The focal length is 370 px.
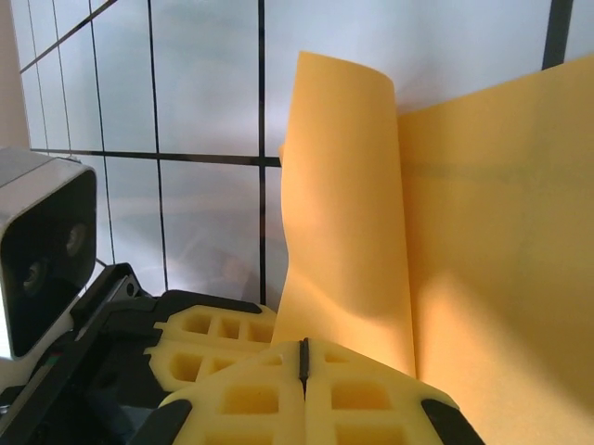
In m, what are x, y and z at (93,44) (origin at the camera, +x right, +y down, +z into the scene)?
(-0.154, -0.138, 0.275)

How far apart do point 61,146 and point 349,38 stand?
1.246ft

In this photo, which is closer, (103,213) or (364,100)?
(364,100)

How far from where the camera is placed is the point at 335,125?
9.6 cm

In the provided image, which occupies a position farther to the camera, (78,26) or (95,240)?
(78,26)

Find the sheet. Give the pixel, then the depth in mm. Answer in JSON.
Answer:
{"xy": [483, 232], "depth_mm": 94}

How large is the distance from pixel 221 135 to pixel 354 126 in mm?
93

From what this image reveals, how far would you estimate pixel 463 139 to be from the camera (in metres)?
0.09

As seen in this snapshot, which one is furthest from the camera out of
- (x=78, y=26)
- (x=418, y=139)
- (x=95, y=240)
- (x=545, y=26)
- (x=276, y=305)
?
(x=78, y=26)

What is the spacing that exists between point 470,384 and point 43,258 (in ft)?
0.41

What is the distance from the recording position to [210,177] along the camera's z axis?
0.18m

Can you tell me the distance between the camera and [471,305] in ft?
0.32

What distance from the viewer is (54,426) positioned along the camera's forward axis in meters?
0.10

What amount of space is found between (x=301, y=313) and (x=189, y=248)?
0.358 feet

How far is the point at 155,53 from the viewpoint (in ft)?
0.68

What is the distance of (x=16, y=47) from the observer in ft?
1.57

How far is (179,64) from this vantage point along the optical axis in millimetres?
189

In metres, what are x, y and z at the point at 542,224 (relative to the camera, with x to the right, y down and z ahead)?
(0.057, 0.000, 0.084)
